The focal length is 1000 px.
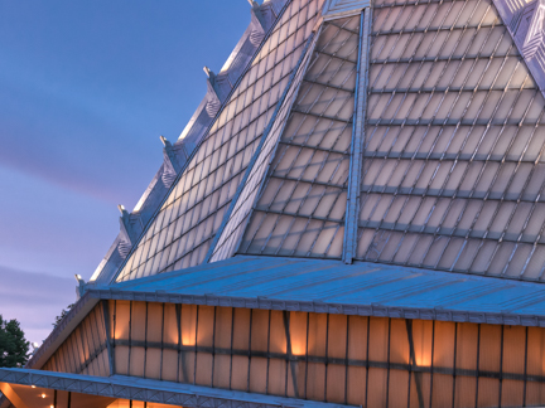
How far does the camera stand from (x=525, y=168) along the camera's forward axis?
36.7 m

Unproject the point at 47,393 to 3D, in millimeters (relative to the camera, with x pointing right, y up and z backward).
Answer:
(-8267, -6972, -36366)

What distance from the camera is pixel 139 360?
35.6 m

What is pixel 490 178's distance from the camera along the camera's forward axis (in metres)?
37.5

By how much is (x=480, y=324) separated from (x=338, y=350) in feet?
15.6

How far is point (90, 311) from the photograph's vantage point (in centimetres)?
3761

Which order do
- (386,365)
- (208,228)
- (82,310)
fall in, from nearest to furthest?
(386,365)
(82,310)
(208,228)

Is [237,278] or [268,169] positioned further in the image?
[268,169]

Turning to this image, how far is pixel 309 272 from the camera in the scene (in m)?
36.3

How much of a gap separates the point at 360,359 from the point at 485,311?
4923 millimetres

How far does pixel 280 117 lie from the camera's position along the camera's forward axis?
44820 mm

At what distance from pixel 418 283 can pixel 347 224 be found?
6.33m

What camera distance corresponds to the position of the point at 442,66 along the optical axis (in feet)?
143

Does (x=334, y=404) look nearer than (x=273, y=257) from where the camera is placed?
Yes

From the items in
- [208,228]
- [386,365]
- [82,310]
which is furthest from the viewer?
[208,228]

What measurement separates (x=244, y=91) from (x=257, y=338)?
2386 cm

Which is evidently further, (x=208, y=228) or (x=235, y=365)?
(x=208, y=228)

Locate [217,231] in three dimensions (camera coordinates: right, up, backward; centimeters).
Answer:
(-235, -117, -4276)

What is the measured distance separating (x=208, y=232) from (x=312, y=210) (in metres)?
5.40

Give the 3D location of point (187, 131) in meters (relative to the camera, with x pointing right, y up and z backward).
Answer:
(-4.89, 4.16, -57.29)

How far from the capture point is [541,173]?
1419 inches

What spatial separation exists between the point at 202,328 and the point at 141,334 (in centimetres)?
254

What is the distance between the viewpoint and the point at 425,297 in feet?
102
